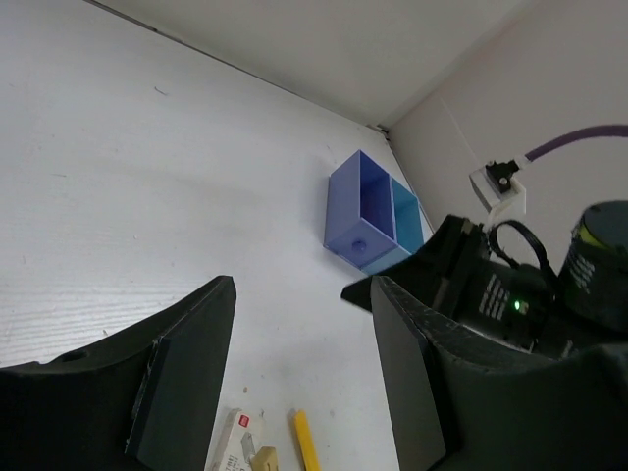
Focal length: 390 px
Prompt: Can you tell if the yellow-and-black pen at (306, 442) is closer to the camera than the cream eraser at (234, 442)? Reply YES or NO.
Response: NO

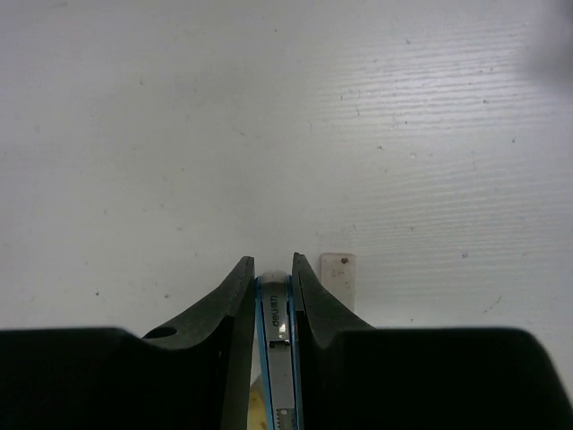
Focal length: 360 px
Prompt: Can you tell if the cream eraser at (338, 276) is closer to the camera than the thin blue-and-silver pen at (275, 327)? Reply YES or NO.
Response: NO

